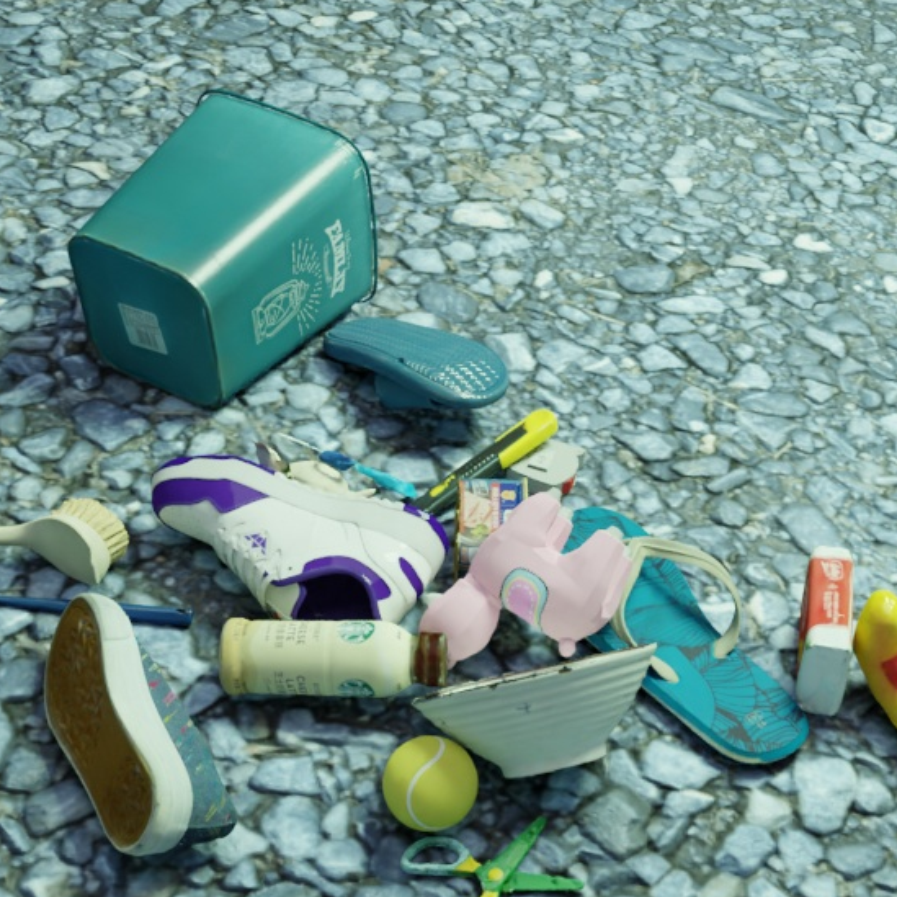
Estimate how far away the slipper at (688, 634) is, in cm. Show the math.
Edge pixels: (571, 532), (808, 735)
Actual size across the line of sight ≈ 24.3 cm
Size in the image = √((808 − 571)² + (735 − 532)²) = 312 px
Focal length ≈ 1500 px
Depth = focal length × actual size ÷ size in the image = 1500 × 24.3 ÷ 312 = 116.8 cm
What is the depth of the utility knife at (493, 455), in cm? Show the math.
Edge pixels: (423, 510), (555, 414)
Actual size across the line of sight ≈ 14.0 cm
Size in the image = √((555 − 423)² + (510 − 414)²) = 163 px
Depth = focal length × actual size ÷ size in the image = 1500 × 14.0 ÷ 163 = 128.8 cm
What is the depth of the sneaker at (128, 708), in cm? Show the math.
Edge pixels: (75, 597), (202, 842)
Actual size across the line of sight ≈ 19.2 cm
Size in the image = √((202 − 75)² + (842 − 597)²) = 276 px
Depth = focal length × actual size ÷ size in the image = 1500 × 19.2 ÷ 276 = 104.3 cm
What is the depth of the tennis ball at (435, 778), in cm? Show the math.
Edge pixels: (429, 735), (429, 832)
Actual size across the line of sight ≈ 6.7 cm
Size in the image = 832 − 735 = 97 px
Depth = focal length × actual size ÷ size in the image = 1500 × 6.7 ÷ 97 = 103.6 cm
